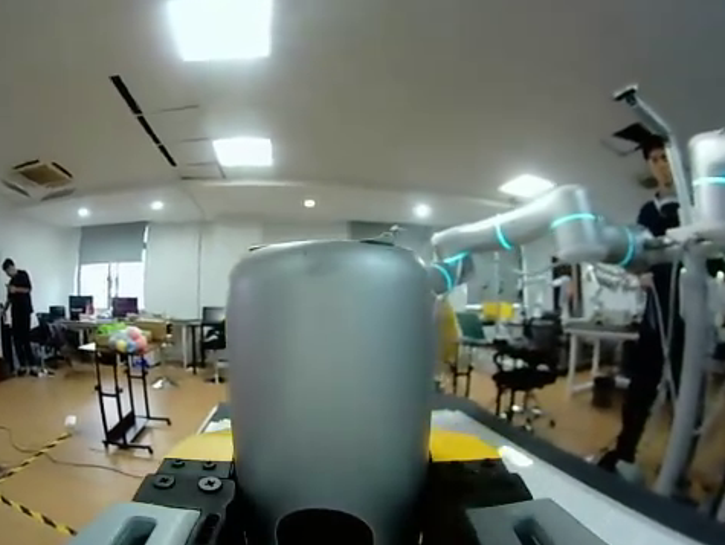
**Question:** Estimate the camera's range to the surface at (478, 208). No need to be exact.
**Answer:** 16 ft

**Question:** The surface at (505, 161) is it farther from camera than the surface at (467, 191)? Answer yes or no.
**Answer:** no

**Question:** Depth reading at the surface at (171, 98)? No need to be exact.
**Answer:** 6 ft

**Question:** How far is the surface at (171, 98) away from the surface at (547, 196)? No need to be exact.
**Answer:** 9 ft

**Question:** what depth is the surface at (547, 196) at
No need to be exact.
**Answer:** 2 ft

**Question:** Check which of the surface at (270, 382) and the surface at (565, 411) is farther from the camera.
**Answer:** the surface at (565, 411)

